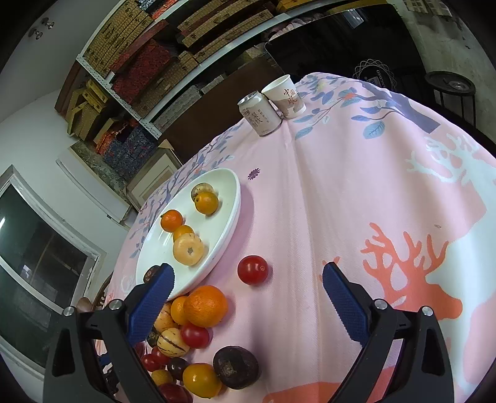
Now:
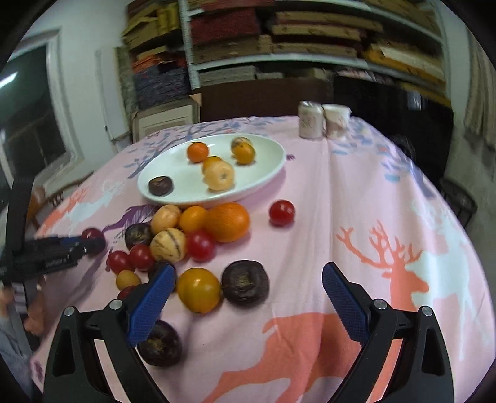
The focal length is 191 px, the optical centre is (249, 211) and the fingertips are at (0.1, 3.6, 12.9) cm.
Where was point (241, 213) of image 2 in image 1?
[211, 296]
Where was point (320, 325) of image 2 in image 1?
[314, 395]
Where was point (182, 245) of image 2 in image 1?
[180, 341]
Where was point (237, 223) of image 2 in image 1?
[210, 309]
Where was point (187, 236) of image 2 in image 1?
[182, 331]
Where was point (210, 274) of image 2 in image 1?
[204, 366]
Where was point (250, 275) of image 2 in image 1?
[232, 362]
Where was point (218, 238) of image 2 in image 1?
[204, 325]
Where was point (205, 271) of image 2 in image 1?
[199, 364]
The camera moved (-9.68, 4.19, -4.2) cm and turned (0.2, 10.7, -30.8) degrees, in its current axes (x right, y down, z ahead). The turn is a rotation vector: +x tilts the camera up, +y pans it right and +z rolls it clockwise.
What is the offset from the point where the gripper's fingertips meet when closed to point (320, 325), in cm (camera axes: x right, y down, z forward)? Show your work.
In image 1: (314, 395)
Lens distortion: too large to triangulate
Estimated depth ≈ 12.3 cm
Right of the camera ≈ 5.6 cm
Down from the camera ≈ 8.9 cm
From the fingertips = (right, down, depth) - fingertips = (5.6, 8.9, 12.3) - (0.1, 3.6, 12.9) = (5.5, 5.3, -0.6) cm
Would the fingertips close on that exact spot? no
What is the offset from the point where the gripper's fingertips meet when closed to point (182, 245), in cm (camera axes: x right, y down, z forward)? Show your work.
In image 1: (180, 341)
Lens distortion: too large to triangulate
Estimated depth ≈ 18.1 cm
Right of the camera ≈ -6.7 cm
Down from the camera ≈ 3.3 cm
From the fingertips = (right, down, depth) - fingertips = (-6.7, 3.3, 18.1) - (0.1, 3.6, 12.9) = (-6.8, -0.3, 5.2) cm
Would the fingertips close on that exact spot? no
